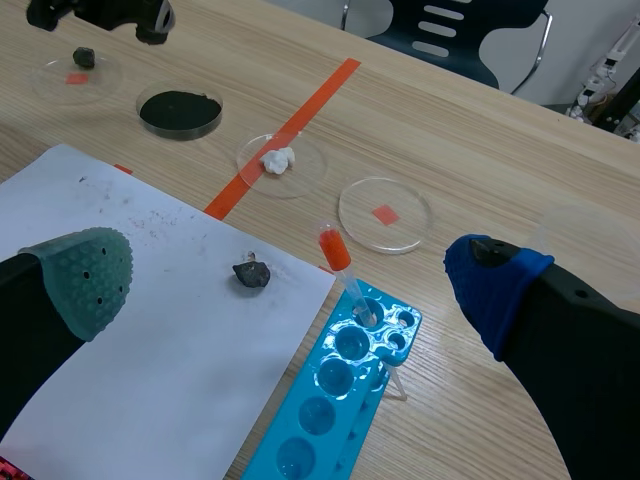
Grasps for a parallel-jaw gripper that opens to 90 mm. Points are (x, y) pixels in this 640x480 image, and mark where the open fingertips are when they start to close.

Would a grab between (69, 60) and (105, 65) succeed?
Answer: Yes

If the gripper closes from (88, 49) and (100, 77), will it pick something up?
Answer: Yes

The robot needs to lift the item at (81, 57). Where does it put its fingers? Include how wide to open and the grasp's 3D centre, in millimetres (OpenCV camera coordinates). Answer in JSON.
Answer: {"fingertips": [[56, 58], [116, 68]], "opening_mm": 69, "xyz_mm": [-277, -201, 446]}

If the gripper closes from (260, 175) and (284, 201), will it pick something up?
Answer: No

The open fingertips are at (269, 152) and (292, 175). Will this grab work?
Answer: Yes

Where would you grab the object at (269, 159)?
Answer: [[253, 170], [303, 157]]

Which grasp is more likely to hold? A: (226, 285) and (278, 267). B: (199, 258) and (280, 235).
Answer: A

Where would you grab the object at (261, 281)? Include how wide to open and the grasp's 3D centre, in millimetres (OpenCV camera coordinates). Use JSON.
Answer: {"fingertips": [[248, 256], [257, 302]], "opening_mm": 43, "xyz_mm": [-60, 33, 317]}

